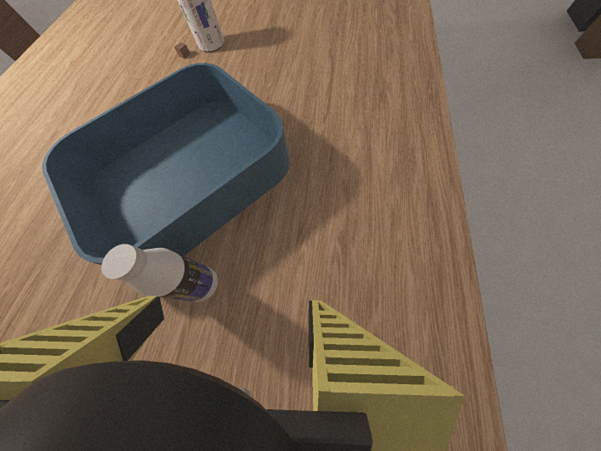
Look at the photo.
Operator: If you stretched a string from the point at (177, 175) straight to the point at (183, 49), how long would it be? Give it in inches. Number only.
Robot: 14.2
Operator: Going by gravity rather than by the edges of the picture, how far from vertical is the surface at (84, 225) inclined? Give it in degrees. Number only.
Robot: 0
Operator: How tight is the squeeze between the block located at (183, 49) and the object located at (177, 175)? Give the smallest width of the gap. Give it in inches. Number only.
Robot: 7.3
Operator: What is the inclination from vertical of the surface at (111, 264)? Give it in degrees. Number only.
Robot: 90
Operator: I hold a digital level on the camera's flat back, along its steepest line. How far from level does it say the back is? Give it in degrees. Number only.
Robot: 24
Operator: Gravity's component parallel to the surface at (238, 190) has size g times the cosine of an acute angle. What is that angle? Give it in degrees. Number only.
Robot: 0
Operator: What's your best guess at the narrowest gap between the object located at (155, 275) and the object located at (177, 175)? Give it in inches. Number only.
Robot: 1.2
